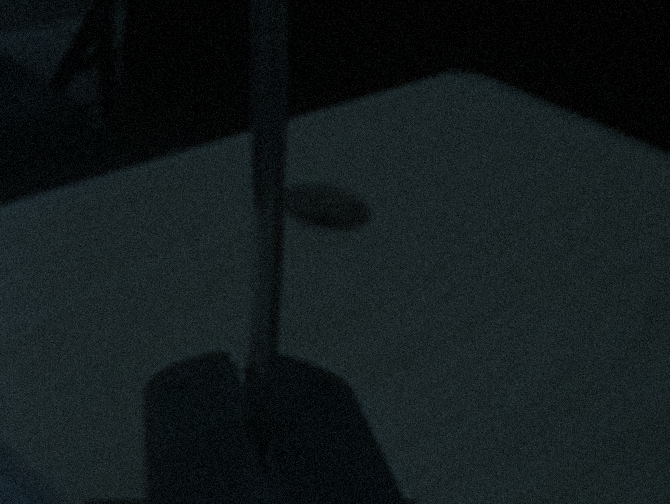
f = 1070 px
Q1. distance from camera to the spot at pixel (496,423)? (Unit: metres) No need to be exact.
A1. 0.4

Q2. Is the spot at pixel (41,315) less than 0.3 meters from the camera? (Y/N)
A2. N

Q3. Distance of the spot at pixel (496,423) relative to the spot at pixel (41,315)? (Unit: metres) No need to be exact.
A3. 0.2

